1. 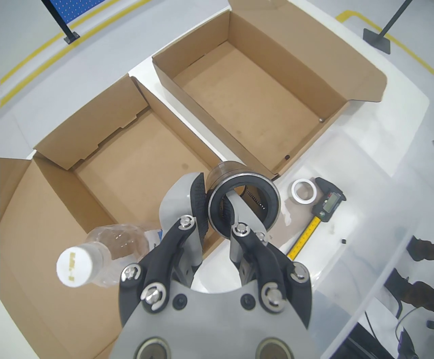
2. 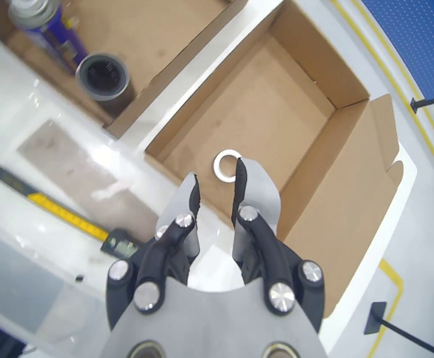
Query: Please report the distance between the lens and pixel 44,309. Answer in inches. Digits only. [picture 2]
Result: 8.6
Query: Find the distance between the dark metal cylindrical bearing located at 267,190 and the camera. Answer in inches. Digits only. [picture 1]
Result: 4.7
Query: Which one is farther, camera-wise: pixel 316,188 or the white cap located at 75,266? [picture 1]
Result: pixel 316,188
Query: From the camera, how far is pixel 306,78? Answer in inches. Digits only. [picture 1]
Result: 12.4
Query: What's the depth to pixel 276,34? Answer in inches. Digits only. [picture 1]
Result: 12.6
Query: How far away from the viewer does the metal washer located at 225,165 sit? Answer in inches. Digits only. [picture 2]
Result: 11.2
